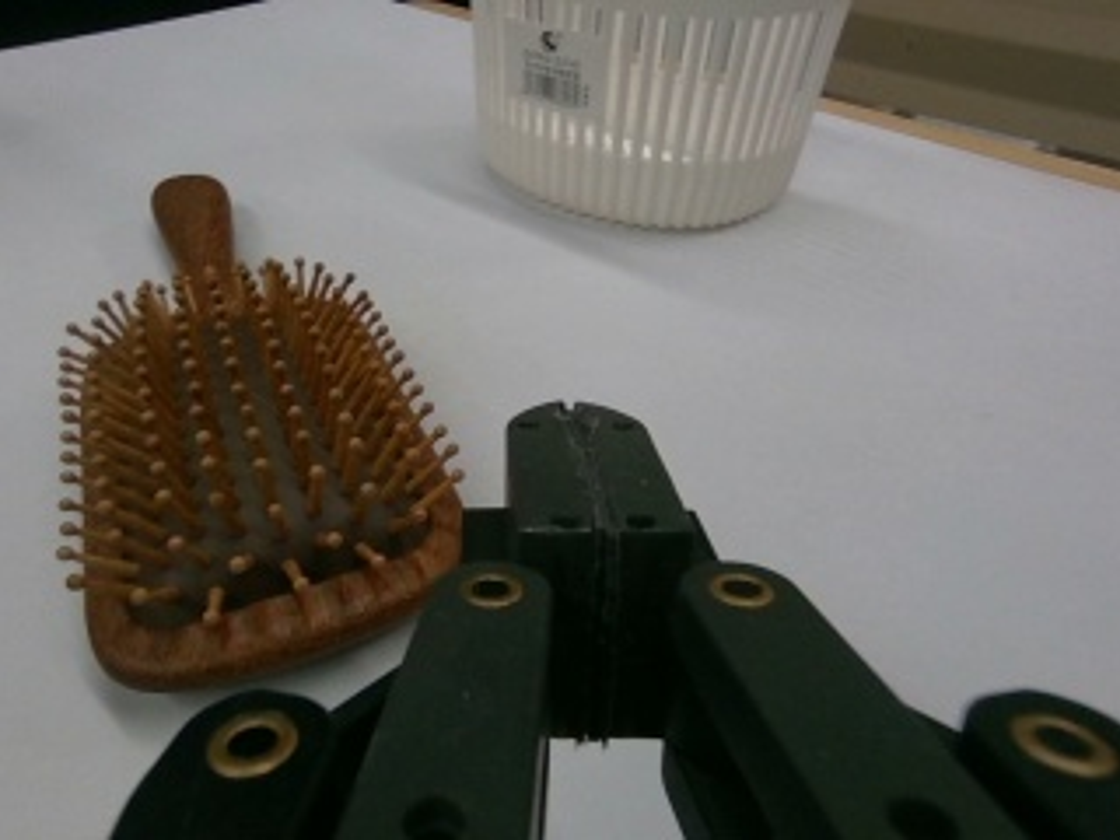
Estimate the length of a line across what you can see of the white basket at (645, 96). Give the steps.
Physical size ≈ 13.6 cm
Edge pixels: (481, 113), (810, 113)
Size in the image = 810 − 481 = 329 px
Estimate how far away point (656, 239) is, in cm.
31.0
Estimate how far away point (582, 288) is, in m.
0.28
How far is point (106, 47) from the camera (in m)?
0.51
